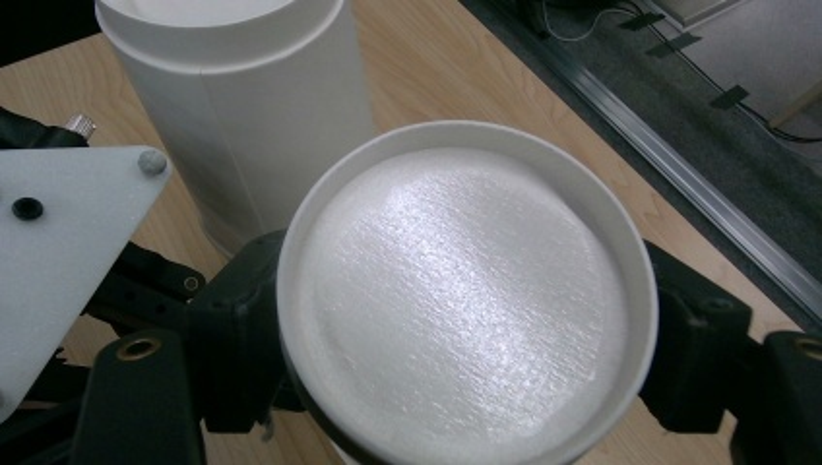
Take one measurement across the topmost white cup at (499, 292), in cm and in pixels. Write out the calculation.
Actual span ≈ 6.5 cm
Endpoints: (278, 292), (656, 292)
Span in the image = 656 − 278 = 378 px
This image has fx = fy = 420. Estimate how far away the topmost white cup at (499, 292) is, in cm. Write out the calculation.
Depth = focal length × actual span / span in the image = 420 × 6.5 / 378 = 7.2 cm
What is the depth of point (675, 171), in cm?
117.2
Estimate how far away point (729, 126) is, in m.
1.253
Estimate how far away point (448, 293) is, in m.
0.075
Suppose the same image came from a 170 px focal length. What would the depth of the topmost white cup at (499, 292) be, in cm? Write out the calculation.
Depth = focal length × actual span / span in the image = 170 × 6.5 / 378 = 2.9 cm
